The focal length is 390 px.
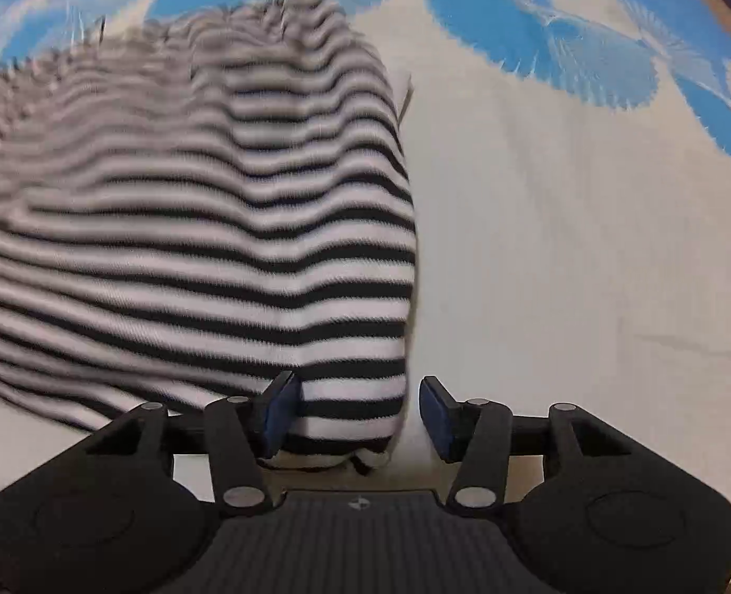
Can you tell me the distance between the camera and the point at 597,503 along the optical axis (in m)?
0.050

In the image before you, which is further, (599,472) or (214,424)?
(214,424)

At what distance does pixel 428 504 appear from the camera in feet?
0.184

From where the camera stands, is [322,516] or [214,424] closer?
[322,516]

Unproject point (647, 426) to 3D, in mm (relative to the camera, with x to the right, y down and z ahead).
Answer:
(175, 80, 186)

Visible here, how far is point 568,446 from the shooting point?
0.229ft

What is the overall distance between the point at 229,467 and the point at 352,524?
0.027 m

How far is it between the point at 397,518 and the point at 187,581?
0.033m

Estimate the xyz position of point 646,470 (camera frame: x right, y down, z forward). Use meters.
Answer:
(0.054, 0.033, 0.055)

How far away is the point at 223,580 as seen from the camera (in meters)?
0.038

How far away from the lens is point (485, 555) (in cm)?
4.4

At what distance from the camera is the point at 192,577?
0.038 m

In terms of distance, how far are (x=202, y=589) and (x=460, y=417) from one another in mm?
76

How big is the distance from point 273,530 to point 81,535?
0.031m

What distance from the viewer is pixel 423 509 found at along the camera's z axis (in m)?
0.055

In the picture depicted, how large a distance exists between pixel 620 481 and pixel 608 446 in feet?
0.065

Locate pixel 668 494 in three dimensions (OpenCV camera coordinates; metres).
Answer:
(0.054, 0.035, 0.047)

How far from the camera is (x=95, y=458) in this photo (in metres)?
0.057

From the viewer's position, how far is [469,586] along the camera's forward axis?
0.038m

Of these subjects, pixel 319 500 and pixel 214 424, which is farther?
pixel 214 424

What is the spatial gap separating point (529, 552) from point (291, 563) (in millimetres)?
33
